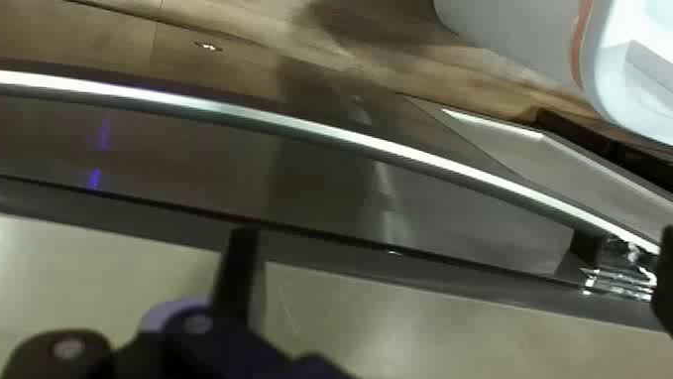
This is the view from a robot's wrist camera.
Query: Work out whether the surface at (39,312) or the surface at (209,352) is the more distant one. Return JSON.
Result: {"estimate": "surface at (39,312)"}
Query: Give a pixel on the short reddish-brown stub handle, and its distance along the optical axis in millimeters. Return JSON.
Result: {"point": null, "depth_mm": null}
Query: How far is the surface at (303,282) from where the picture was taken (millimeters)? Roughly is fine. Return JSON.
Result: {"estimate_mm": 325}
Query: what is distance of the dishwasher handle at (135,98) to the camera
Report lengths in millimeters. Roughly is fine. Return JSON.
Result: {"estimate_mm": 369}
